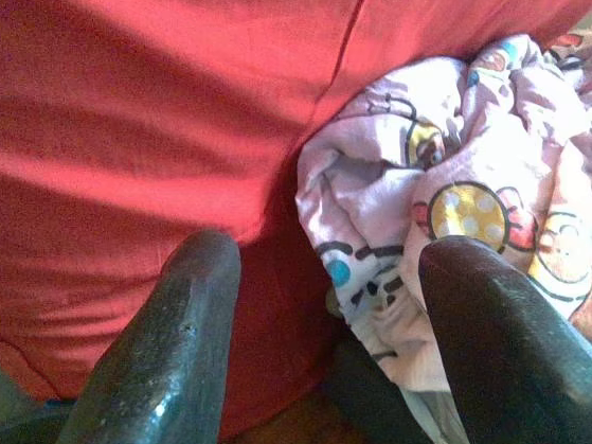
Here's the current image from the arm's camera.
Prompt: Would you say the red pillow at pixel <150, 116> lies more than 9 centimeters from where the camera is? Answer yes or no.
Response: yes

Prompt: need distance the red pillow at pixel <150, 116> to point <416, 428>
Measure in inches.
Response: Roughly 18.0 inches in a straight line.

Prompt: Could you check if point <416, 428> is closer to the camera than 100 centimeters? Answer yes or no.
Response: yes

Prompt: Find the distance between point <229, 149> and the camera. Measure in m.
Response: Approximately 0.285 meters.

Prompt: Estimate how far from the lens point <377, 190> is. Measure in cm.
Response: Close to 38.8 centimeters.

